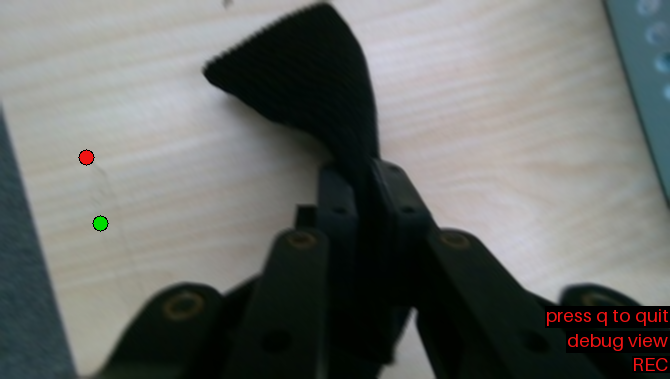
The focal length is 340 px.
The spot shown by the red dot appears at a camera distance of 15.5 centimetres.
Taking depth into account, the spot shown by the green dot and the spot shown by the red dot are 3.1 centimetres apart.
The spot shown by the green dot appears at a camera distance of 15.5 centimetres.
